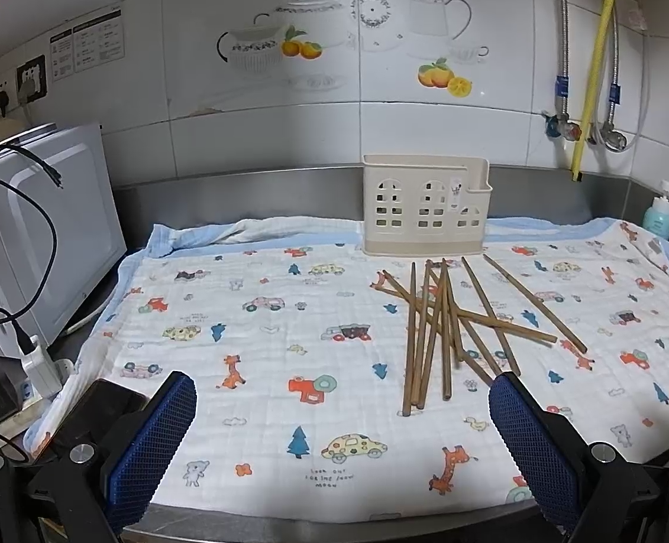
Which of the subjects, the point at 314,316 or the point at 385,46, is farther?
the point at 385,46

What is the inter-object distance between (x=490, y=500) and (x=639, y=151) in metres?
0.836

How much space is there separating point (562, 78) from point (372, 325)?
1.880 feet

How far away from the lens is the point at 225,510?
22.0 cm

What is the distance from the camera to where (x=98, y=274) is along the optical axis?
1.605 ft

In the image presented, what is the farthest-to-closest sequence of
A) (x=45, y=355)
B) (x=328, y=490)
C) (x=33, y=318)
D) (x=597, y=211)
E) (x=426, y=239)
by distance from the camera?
(x=597, y=211), (x=426, y=239), (x=33, y=318), (x=45, y=355), (x=328, y=490)

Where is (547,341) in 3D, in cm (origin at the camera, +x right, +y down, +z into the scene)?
(24.6, 8.1, 36.4)

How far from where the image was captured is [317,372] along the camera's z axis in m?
0.349

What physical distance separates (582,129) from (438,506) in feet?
2.363

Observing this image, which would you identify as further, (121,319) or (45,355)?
(121,319)

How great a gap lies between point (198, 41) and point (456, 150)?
0.495m

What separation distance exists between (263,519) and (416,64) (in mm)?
648

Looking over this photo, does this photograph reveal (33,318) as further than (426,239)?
No

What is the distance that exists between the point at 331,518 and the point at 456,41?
0.680 metres

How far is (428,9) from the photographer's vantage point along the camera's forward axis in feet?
1.584

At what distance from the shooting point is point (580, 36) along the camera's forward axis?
0.486 meters

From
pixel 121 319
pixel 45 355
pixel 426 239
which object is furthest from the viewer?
pixel 426 239

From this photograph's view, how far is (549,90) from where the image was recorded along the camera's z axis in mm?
552

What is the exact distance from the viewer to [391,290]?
0.470m

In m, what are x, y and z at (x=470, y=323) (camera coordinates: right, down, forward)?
(0.160, 0.061, 0.406)

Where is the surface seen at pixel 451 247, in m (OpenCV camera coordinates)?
(0.180, -0.038, 0.544)

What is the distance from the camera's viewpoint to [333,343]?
38.6cm

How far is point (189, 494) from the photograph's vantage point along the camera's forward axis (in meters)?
0.229
